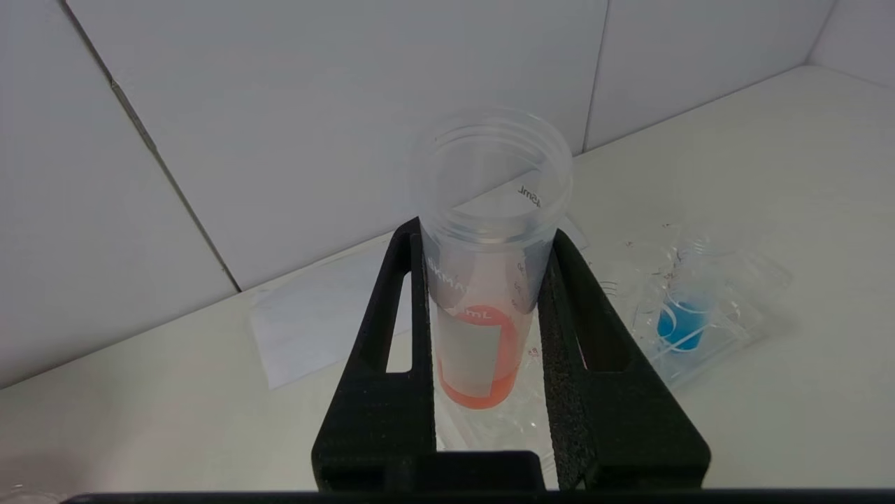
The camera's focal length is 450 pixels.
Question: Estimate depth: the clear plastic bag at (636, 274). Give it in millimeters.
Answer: 387 mm.

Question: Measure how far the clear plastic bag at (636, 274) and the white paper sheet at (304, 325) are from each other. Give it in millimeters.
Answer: 286 mm.

